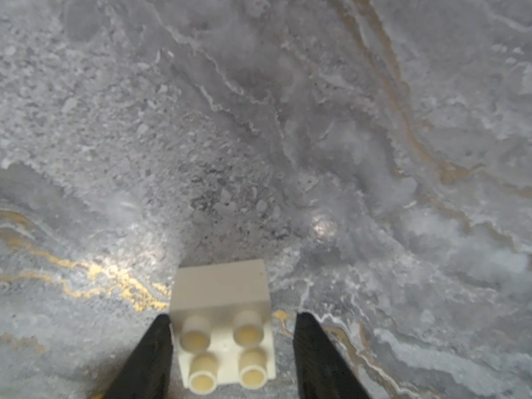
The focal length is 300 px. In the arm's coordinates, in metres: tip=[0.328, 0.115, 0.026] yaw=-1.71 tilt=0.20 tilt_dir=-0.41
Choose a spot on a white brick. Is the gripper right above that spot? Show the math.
White brick: pixel (222, 330)
Going straight down, the gripper lands at: (239, 332)
Error right in the picture ≈ -0.005 m
Error up in the picture ≈ 0.002 m
Picture right, in the arm's axes = (cos(yaw), sin(yaw)) = (cos(-1.71), sin(-1.71)) = (-0.139, -0.990)
Picture up, in the arm's axes = (-sin(yaw), cos(yaw)) = (0.990, -0.139)
Move = error right × picture right + error up × picture up = -0.005 × (-0.139, -0.990) + 0.002 × (0.990, -0.139) = (0.003, 0.005) m
Target = tip + move = (0.328, 0.115) + (0.003, 0.005) = (0.331, 0.120) m
Distance to move = √(0.003² + 0.005²) = 0.006 m
Lined up (within 0.02 m)? 0.006 < 0.02, so yes
